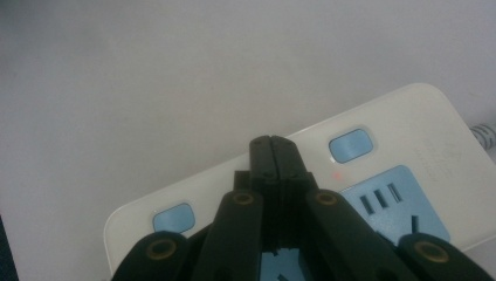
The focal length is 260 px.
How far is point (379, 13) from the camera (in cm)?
16.2
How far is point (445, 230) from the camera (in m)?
0.10
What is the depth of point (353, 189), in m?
0.11
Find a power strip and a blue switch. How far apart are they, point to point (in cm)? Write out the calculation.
Power strip: at (394, 153), depth: about 10.9 cm
Blue switch: at (352, 145), depth: about 11.2 cm
Offset across the image: about 1.8 cm
Depth offset = 11.2 - 10.9 = 0.3 cm
Distance = sqrt(offset across the image^2 + depth offset^2) = sqrt(1.8^2 + 0.3^2) = 1.8 cm
